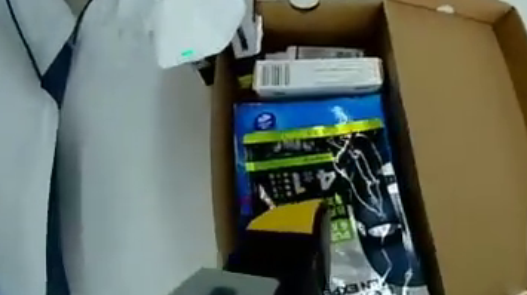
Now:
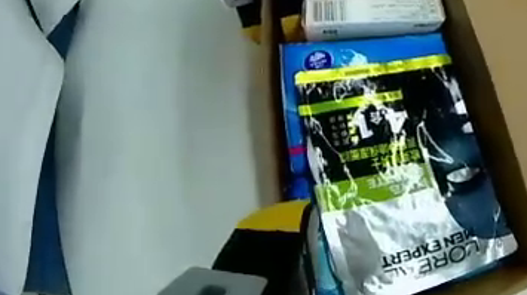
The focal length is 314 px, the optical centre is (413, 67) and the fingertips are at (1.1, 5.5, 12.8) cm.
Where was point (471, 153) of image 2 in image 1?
[394, 211]
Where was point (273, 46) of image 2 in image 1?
[228, 107]
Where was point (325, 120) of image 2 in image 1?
[266, 177]
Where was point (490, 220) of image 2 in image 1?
[405, 270]
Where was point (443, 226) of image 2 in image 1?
[361, 272]
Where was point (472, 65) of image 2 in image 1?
[400, 129]
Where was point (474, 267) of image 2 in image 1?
out of view
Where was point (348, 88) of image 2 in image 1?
[287, 148]
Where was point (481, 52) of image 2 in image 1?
[406, 119]
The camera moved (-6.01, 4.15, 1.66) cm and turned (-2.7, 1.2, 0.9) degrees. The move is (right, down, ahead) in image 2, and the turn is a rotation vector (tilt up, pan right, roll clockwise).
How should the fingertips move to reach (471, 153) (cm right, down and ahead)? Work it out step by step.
Match in image 1: (394, 211)
Lens distortion: large, but it mostly cancels out here
With the camera's turn undone = (394, 211) rotated by (2.7, -1.2, -0.9) degrees = (390, 194)
Parallax in x = 390 − 471 = -81 px
Pixels from centre = 390 − 413 = -23 px
Depth = (focal length × move right − pixels from centre × move ahead) ÷ parallax = (314 × (-6.01) − (-23) × 1.66) ÷ (-81) = (-1887.14 − (-38.18)) ÷ (-81) = -1848.96 ÷ (-81) = 22.8 cm
Right of the camera ≈ 4.4 cm
Down from the camera ≈ 6.6 cm
Offset = (right, down, depth) − fingertips = (4.4, 6.6, 22.8) − (1.1, 5.5, 12.8) = (3.3, 1.1, 10.0) cm
Between the fingers? no
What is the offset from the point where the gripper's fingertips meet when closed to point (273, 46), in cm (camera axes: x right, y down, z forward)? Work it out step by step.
Match in image 1: (228, 107)
Lens distortion: too large to triangulate
Depth by eye ≈ 22.1 cm
Right of the camera ≈ -10.6 cm
Down from the camera ≈ -1.6 cm
Offset = (right, down, depth) − fingertips = (-10.6, -1.6, 22.1) − (1.1, 5.5, 12.8) = (-11.7, -7.1, 9.3) cm
Between the fingers? no
